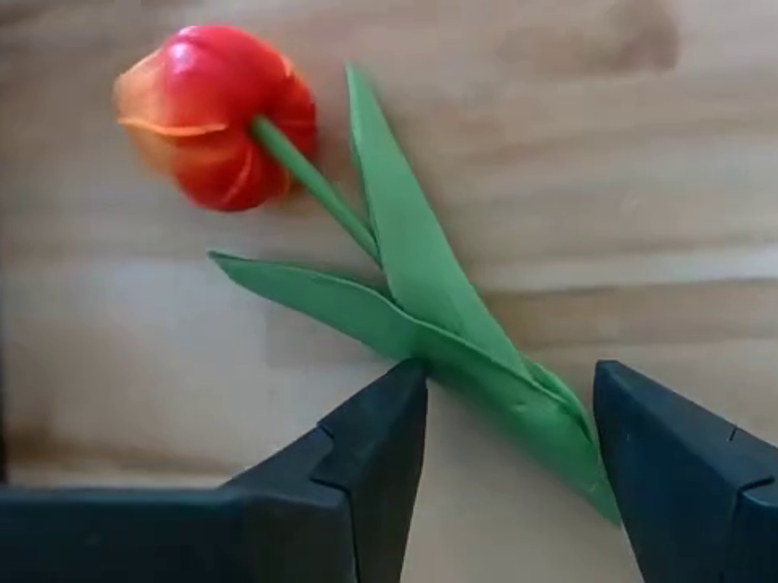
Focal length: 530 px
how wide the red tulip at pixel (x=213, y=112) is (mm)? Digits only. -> 33
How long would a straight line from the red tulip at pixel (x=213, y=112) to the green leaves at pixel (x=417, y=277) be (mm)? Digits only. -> 49
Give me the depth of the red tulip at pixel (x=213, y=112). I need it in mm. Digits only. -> 96
